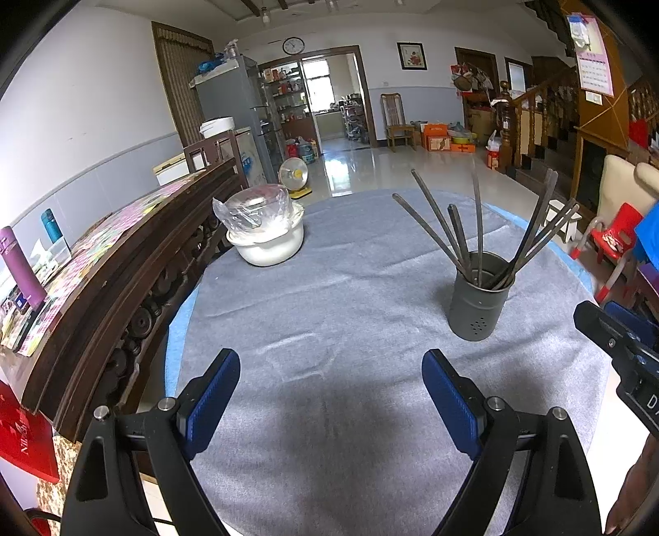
Estimate how far from the lens pixel 347,236 is. Roughly is fine.
The z-distance from the camera to pixel 347,236 is 58 centimeters.

Compute the depth of pixel 274,177 in camera coordinates. Roughly is fine.
The range from the camera to pixel 274,177 is 273 centimeters.

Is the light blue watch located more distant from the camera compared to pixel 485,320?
The camera can't see the light blue watch from here.

Find the grey tablecloth. Give the pixel, then the depth in cm.
330,297, 44 centimeters

Where in the image can you see the white bowl?
270,245

